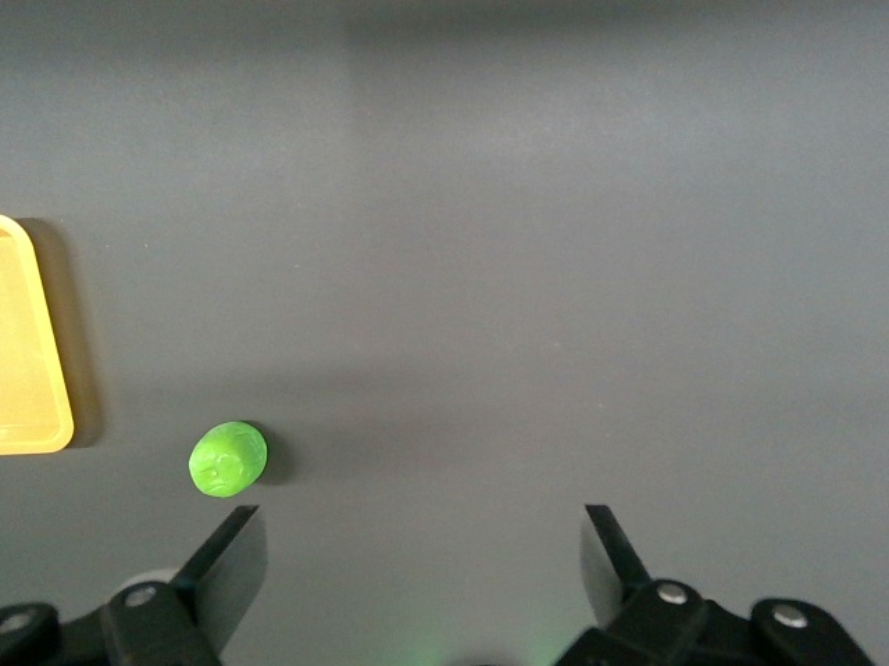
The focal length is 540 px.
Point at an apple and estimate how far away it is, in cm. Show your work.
Pixel: (229, 458)
Opposite edges: (204, 435), (252, 483)
Size in the image = sqrt((252 - 204)**2 + (483 - 435)**2) = 68 px
True size ~ 7.3 cm
Distance = focal length * true size / size in the image = 540 * 7.3 / 68 = 58.0 cm
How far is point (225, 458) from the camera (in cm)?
56.1
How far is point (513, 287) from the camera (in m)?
0.574
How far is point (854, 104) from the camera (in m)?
0.524
